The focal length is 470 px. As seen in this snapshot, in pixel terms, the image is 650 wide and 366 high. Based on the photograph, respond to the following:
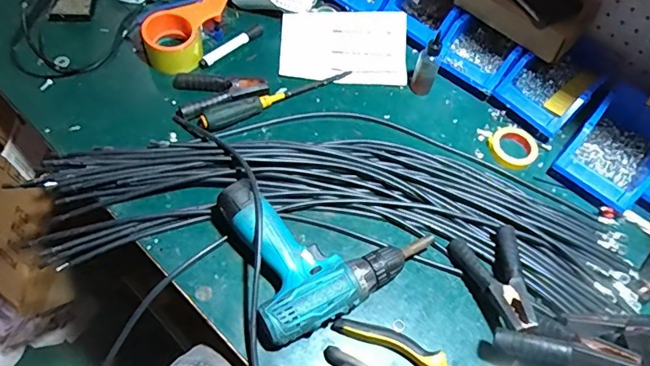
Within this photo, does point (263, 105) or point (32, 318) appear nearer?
point (263, 105)

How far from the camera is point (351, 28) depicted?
808mm

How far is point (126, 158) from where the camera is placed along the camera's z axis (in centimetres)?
61.3

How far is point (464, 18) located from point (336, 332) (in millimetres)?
538

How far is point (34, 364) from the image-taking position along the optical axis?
1.125 m

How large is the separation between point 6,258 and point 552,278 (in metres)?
0.877

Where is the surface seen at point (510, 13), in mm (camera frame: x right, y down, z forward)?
(286, -261, 726)

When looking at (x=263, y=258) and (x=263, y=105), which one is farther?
(x=263, y=105)

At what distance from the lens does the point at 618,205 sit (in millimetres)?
655

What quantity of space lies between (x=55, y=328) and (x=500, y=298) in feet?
3.558

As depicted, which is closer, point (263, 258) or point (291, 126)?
point (263, 258)

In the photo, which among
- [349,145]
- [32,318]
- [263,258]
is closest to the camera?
[263,258]

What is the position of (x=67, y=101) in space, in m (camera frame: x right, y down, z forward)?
(-0.368, -0.117, 0.672)

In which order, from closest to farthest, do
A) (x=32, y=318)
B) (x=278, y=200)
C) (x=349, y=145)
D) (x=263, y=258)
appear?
(x=263, y=258)
(x=278, y=200)
(x=349, y=145)
(x=32, y=318)

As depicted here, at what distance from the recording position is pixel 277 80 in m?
0.749

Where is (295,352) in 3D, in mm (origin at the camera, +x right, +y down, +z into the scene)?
(-34, 192, 535)

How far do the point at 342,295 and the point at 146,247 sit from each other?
0.251 m

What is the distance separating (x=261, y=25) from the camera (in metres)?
0.828

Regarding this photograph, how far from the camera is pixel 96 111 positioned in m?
0.669

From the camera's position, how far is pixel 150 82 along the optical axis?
714 millimetres

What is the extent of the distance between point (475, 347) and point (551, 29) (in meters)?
0.470

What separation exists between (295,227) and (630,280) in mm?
442

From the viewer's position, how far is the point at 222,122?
680mm
